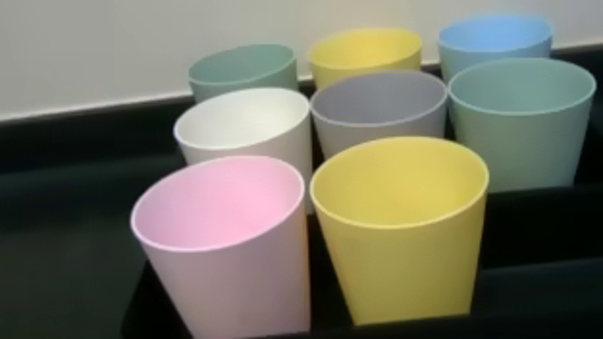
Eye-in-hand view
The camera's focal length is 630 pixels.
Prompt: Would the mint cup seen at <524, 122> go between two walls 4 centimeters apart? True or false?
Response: False.

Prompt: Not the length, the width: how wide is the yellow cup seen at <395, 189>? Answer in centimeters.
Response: My estimate is 6.3 centimeters.

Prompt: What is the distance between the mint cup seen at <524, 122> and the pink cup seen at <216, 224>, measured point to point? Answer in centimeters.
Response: ~15.7 centimeters

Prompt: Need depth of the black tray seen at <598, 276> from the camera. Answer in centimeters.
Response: About 32.0 centimeters.

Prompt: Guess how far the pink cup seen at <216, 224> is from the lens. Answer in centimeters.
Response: The depth is 30.0 centimeters.

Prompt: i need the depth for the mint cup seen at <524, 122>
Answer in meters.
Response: I'd estimate 0.302 meters.

